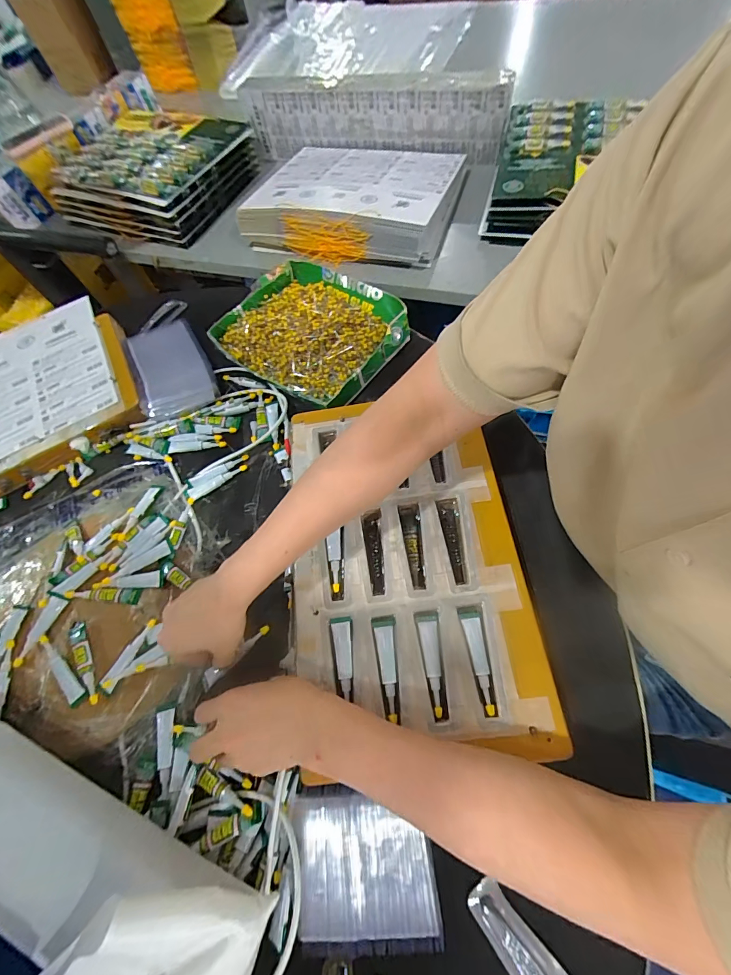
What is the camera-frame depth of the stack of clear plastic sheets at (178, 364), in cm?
55.5
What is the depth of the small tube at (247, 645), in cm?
38.6
